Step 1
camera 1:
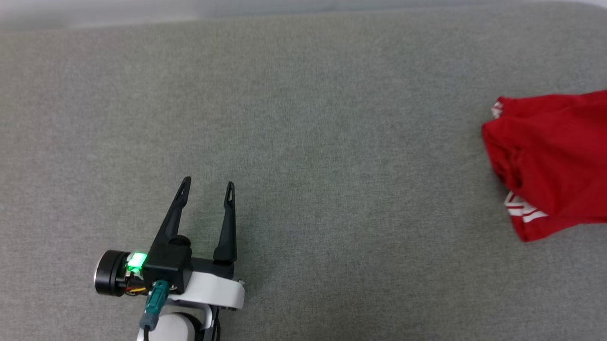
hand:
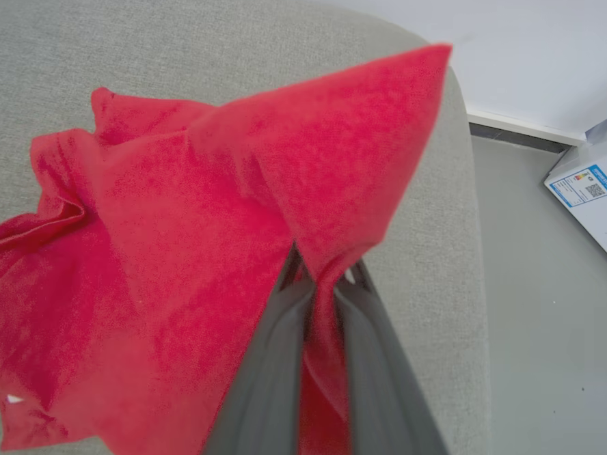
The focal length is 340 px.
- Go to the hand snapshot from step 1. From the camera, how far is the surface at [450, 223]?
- around 261 millimeters
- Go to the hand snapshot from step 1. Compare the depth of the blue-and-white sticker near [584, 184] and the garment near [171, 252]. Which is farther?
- the blue-and-white sticker
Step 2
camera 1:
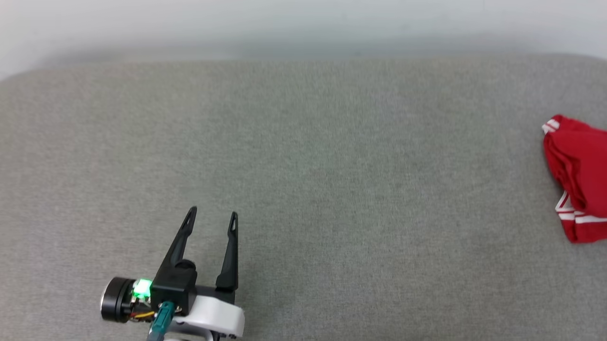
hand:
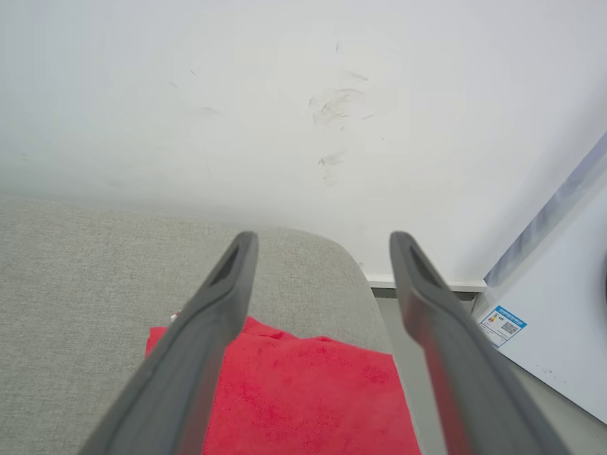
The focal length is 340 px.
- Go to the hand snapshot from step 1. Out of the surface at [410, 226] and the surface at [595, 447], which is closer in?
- the surface at [410, 226]
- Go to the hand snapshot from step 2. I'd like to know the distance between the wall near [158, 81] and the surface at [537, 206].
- around 782 millimeters
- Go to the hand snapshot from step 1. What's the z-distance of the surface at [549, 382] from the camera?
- around 670 millimeters
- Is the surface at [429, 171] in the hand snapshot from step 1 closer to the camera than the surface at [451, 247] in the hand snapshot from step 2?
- yep
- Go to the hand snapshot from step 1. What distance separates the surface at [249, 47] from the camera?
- around 270 millimeters
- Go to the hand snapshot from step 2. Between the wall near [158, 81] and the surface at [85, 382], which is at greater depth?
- the wall near [158, 81]
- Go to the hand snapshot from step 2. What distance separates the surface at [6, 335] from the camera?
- around 248 millimeters
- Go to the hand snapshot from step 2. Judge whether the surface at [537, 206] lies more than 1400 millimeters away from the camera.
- nope
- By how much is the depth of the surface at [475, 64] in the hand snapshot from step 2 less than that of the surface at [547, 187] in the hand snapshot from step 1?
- 319 millimeters
